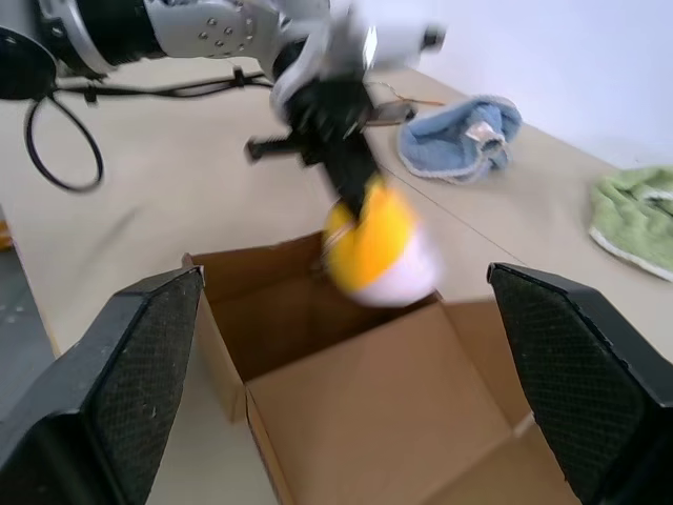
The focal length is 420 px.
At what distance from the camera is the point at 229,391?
205 mm

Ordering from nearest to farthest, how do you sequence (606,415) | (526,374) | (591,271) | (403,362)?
1. (606,415)
2. (526,374)
3. (403,362)
4. (591,271)

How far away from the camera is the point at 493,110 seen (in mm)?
547

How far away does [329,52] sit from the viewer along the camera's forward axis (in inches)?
9.35

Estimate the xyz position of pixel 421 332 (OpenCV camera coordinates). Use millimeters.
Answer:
(57, 49, 253)

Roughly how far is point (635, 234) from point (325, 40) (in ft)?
1.46

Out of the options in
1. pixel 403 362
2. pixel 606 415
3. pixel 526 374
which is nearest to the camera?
pixel 606 415

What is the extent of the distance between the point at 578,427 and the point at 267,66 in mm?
280

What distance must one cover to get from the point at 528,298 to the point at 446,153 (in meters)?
0.49

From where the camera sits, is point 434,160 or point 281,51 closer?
point 281,51

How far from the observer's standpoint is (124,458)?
6.2cm

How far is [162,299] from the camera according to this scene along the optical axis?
7.8 centimetres

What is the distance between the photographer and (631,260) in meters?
0.45

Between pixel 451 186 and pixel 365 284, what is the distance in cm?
33.0

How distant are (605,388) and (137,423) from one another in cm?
7.2

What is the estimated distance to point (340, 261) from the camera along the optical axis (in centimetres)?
25.0

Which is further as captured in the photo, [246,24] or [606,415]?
[246,24]

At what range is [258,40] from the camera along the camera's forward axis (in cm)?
27.1

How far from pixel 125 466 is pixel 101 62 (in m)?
0.28

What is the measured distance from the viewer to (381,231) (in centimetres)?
23.9

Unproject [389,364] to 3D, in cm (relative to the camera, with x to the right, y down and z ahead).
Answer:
(3.5, 6.3, 23.7)

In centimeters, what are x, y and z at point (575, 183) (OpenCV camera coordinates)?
(35.3, -9.9, 58.7)

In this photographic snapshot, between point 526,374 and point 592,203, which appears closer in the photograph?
point 526,374
